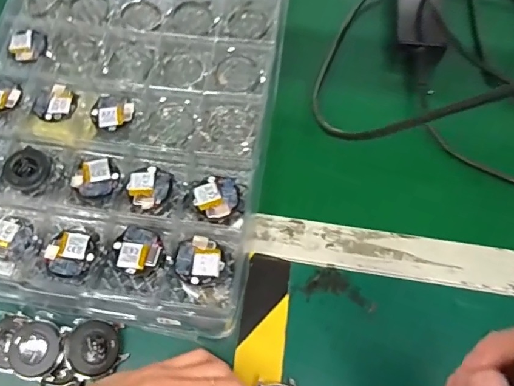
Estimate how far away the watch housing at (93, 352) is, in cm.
36.2
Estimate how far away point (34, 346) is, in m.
0.350
